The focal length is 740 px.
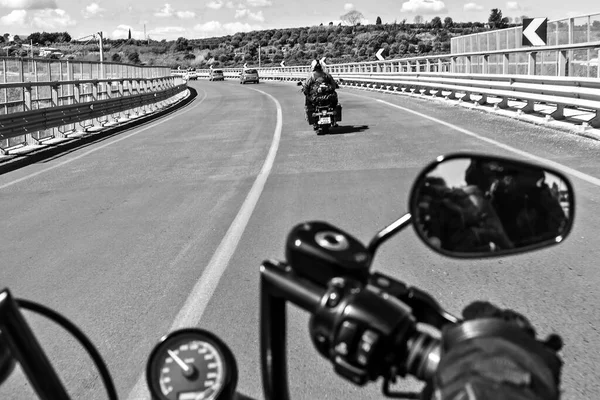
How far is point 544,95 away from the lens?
15867 mm

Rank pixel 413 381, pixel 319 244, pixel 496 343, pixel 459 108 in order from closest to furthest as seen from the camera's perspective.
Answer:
pixel 496 343 → pixel 319 244 → pixel 413 381 → pixel 459 108

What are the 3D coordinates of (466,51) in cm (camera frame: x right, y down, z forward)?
(641, -572, 2858)

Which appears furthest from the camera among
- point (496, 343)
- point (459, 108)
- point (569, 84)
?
point (459, 108)

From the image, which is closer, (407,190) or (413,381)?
(413,381)

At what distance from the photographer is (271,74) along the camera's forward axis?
254 ft

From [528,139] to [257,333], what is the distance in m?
9.89

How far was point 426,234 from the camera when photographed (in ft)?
5.55

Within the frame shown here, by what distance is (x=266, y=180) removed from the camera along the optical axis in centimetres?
1103

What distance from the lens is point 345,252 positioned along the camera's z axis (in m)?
1.63

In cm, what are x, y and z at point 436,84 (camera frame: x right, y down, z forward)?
(472, -399, 2567)

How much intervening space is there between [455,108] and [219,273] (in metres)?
16.6

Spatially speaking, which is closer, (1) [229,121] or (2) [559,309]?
(2) [559,309]

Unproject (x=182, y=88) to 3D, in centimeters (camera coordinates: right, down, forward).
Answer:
(-717, -680, 4528)

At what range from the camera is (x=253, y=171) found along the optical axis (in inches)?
475

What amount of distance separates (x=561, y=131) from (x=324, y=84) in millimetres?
5682

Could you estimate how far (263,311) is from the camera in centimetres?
178

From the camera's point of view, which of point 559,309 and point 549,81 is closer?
point 559,309

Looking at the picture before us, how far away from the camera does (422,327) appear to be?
13.9 feet

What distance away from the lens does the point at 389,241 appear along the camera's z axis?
7164 mm

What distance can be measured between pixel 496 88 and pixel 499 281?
14.6 metres

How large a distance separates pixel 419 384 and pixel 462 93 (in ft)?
67.3

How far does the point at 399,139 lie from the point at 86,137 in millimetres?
8374
